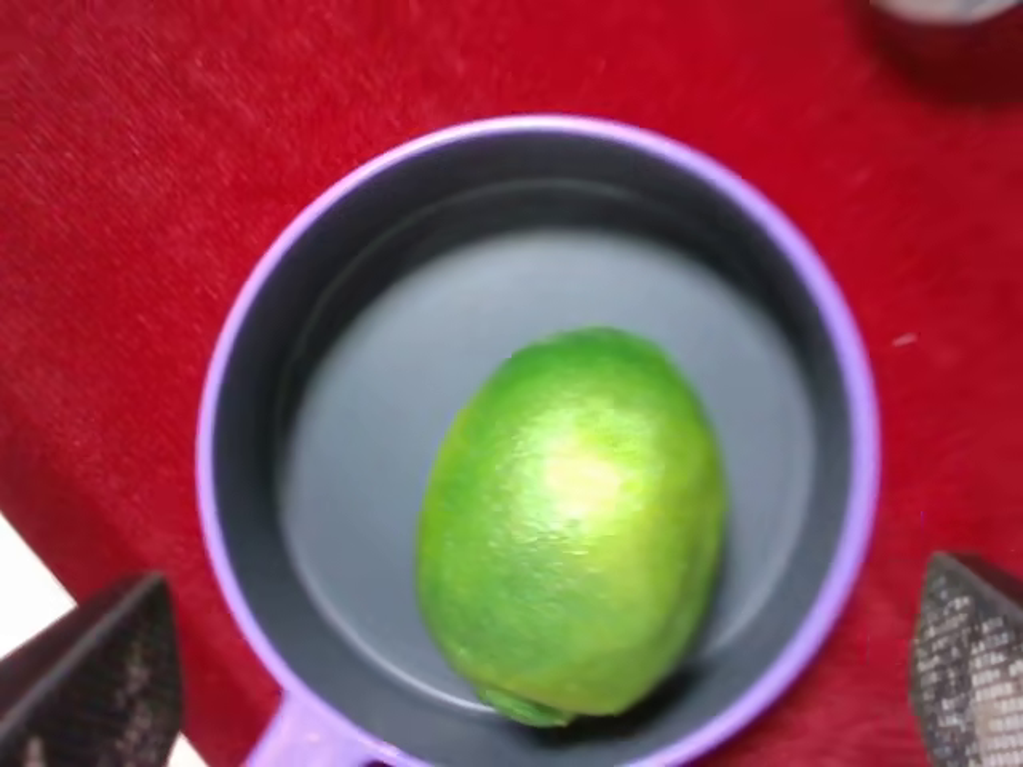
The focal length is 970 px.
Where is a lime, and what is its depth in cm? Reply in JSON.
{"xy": [568, 518], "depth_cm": 18.5}
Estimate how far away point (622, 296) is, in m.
0.242
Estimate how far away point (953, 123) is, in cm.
23.6
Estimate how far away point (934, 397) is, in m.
0.236
